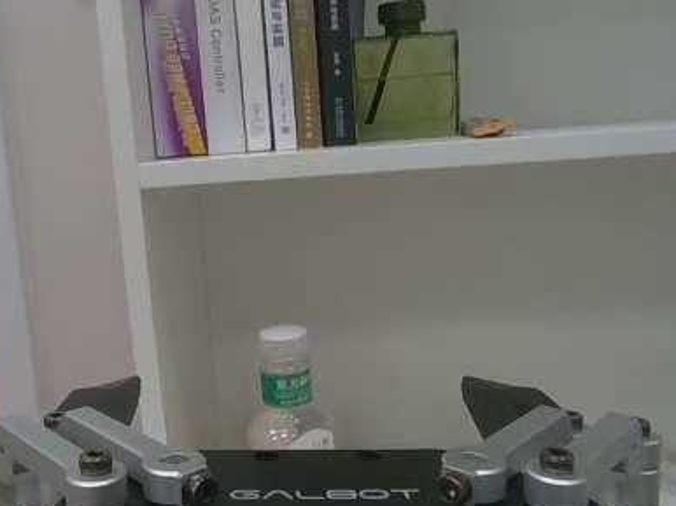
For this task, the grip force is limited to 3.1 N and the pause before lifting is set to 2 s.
Input: what depth is the point at x=302, y=205 at
Output: 0.739 m
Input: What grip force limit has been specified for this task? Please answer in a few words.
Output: 3.1 N
Input: what is distance of the point at x=226, y=123 to the camera
Output: 0.541 m
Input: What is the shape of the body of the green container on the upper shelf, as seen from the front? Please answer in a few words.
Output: Roughly rectangular
Input: what depth is the small bottle at x=281, y=387 at
Output: 0.542 m
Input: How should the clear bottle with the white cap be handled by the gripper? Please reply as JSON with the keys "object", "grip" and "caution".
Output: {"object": "clear bottle with white cap", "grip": "close gently around the sides and keep it upright", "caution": "avoid squeezing hard enough to deform it"}
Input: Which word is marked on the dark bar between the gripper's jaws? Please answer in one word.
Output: GALBOT
Input: distance from camera to the point at x=161, y=358?
Output: 0.531 m
